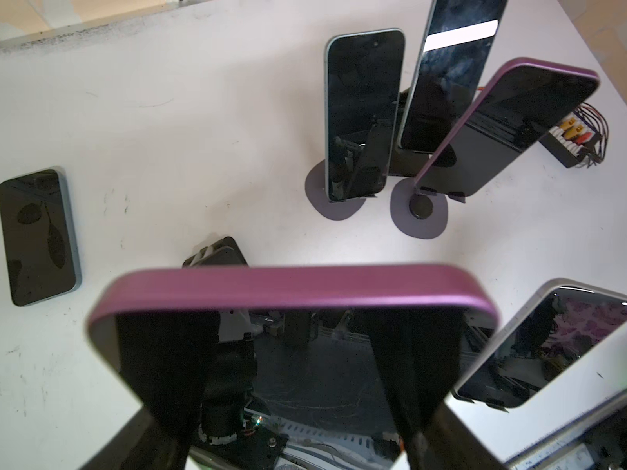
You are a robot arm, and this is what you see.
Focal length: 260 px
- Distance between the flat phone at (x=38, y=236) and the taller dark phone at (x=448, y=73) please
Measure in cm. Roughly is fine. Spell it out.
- Fifty centimetres.
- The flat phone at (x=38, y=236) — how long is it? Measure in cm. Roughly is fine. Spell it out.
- Fifteen centimetres.
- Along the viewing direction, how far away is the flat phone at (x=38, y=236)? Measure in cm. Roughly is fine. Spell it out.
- Thirty-one centimetres.
